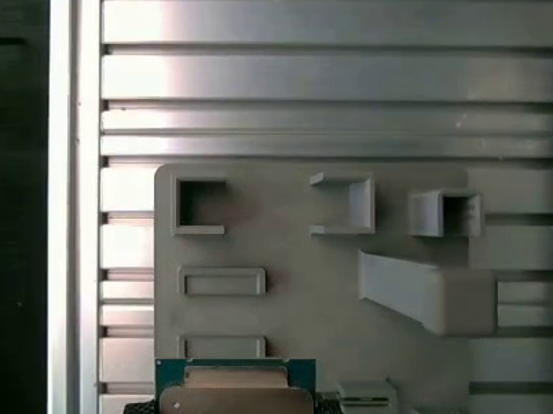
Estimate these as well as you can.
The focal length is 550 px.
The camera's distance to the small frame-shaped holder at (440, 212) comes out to 33.8 centimetres.
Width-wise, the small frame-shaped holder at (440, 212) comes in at 4.5 centimetres.
